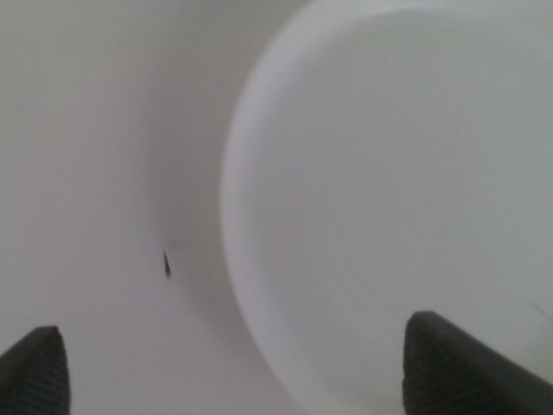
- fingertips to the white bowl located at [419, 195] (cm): 14.4
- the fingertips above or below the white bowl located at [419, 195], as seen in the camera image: below
